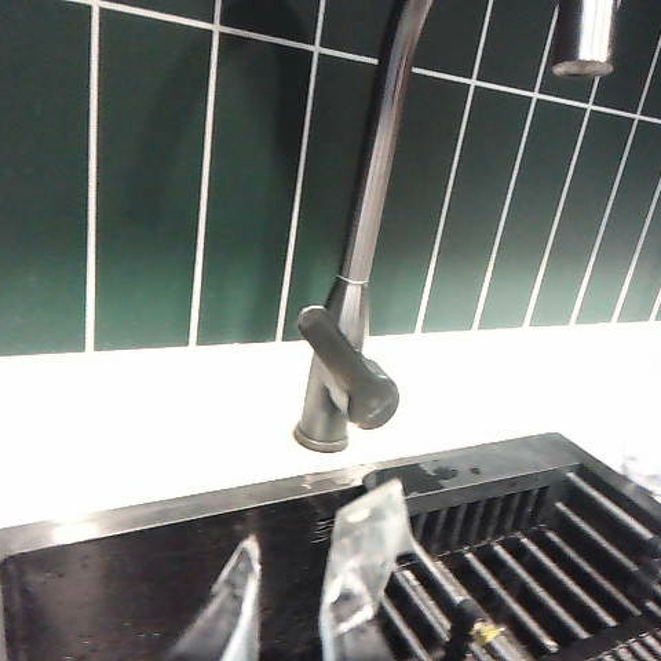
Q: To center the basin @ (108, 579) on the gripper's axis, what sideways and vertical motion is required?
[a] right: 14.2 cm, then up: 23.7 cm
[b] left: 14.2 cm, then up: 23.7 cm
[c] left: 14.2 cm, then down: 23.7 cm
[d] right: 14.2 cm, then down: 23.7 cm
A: c
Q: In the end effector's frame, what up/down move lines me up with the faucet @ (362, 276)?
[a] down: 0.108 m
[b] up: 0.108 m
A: a
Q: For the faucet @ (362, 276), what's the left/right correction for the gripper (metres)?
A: right: 0.013 m
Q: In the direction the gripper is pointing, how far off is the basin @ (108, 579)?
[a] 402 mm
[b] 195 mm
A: b
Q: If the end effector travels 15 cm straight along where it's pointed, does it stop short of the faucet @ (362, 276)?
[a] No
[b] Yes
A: b
